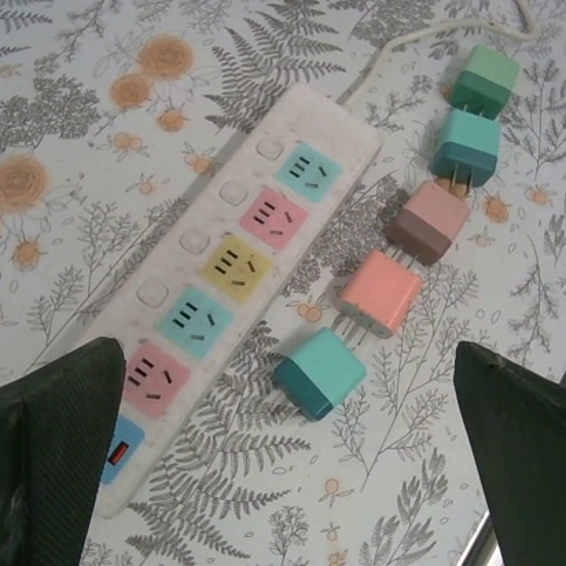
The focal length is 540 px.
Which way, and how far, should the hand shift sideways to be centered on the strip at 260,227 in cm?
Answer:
1.7 cm to the left
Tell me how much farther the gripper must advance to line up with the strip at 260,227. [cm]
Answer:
Approx. 16.8 cm
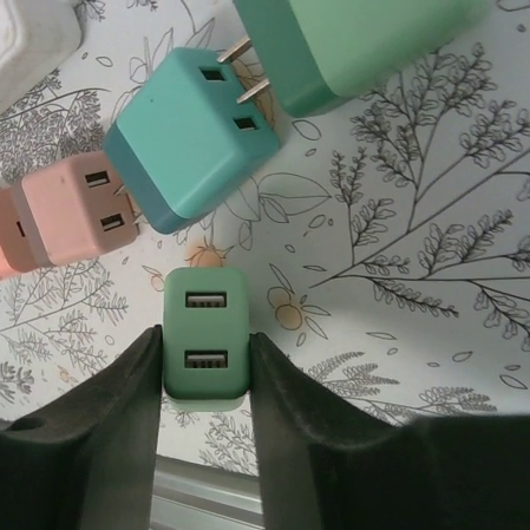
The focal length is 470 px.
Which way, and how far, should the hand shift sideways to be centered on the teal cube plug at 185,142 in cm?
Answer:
0.6 cm to the left
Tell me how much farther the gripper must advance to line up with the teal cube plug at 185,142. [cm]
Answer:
Approx. 3.8 cm
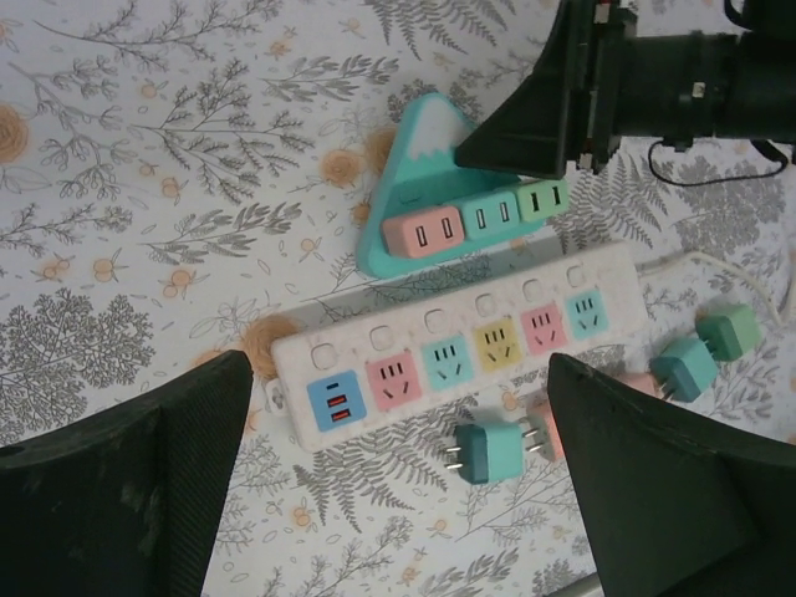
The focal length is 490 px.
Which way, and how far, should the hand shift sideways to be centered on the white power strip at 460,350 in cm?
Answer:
4.6 cm to the right
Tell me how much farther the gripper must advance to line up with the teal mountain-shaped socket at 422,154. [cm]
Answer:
Approx. 21.6 cm
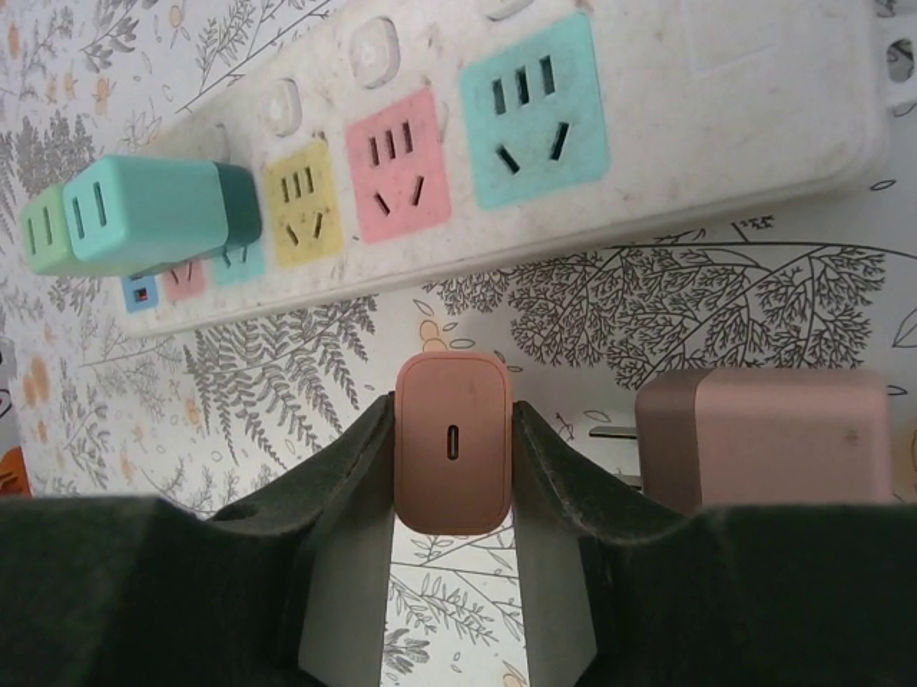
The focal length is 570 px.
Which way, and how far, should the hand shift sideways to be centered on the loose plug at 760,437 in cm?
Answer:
6.0 cm to the right
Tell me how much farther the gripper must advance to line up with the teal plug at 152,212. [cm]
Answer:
Approx. 5.1 cm
